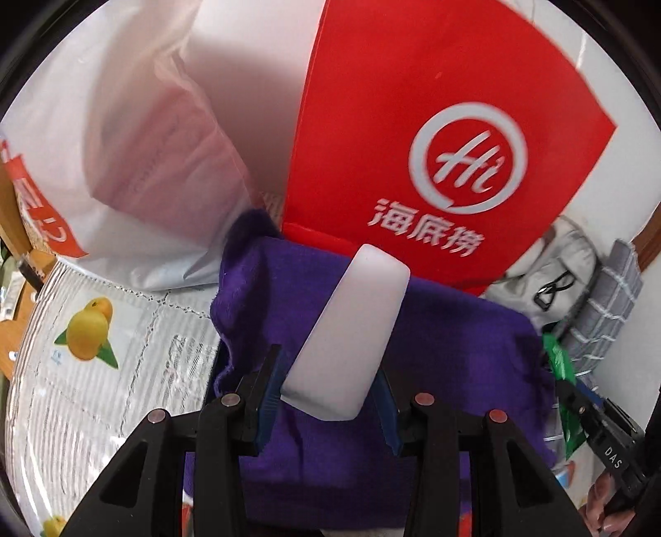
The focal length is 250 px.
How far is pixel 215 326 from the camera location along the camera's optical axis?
0.500ft

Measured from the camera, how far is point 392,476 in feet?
0.503

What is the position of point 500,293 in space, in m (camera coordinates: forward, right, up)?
(0.268, 0.222, -0.009)

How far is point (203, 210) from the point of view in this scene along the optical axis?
153 mm

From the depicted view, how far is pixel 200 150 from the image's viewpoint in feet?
0.413

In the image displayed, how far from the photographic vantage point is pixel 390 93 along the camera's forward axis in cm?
10.6

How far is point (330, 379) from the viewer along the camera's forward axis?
0.289 feet

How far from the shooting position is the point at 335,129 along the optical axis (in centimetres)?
13.2

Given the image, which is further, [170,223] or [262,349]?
[262,349]

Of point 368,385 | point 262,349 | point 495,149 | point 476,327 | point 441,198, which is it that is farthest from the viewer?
point 476,327

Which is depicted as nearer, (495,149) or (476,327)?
(495,149)

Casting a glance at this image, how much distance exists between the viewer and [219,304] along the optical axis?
0.546 ft

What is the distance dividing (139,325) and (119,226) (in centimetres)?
10.8

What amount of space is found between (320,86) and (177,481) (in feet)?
0.610

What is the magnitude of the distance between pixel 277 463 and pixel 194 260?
16.0 centimetres

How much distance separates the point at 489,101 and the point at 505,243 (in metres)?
0.126

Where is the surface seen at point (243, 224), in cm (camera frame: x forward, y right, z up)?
(19.6, -6.8, 5.2)

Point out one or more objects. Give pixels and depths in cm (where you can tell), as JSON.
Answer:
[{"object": "white bag", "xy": [124, 145]}, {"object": "purple cloth", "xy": [455, 343], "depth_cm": 23.7}, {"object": "white foam block", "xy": [351, 339], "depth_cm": 9.6}]
